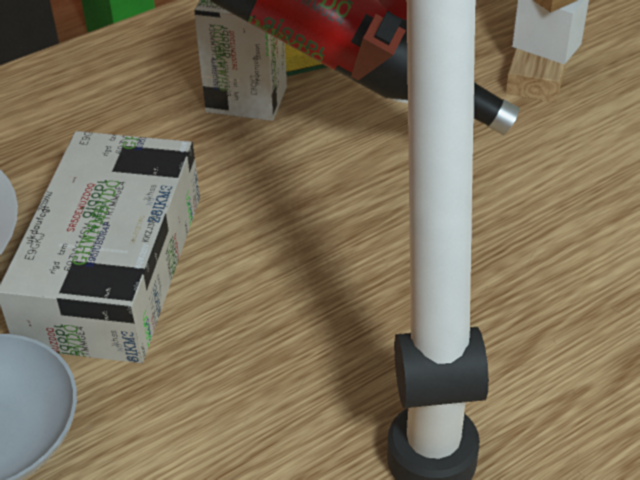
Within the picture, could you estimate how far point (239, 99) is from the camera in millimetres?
1227

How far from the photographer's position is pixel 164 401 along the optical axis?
972 millimetres

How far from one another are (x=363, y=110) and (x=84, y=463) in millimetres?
515

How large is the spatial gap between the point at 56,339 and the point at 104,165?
0.18 m

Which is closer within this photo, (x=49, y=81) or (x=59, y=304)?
(x=59, y=304)

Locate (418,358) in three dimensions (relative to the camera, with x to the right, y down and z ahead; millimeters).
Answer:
(70, 85, 812)

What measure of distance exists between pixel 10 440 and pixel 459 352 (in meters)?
0.39

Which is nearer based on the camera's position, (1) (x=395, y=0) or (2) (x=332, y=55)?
(1) (x=395, y=0)

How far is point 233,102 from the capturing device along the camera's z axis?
1231 millimetres

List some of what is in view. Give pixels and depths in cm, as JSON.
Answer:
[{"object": "box", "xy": [103, 246], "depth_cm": 99.9}]

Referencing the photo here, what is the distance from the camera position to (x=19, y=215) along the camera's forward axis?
1.14 m

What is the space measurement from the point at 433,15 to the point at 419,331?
23.2 centimetres

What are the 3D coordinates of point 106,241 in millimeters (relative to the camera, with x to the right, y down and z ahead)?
(-188, 1, 1003)

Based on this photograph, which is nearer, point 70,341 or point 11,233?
point 70,341

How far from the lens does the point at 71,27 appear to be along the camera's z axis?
9.805 feet

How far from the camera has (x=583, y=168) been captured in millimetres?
1174

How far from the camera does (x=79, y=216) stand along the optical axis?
3.367 ft

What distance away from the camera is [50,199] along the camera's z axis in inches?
41.07
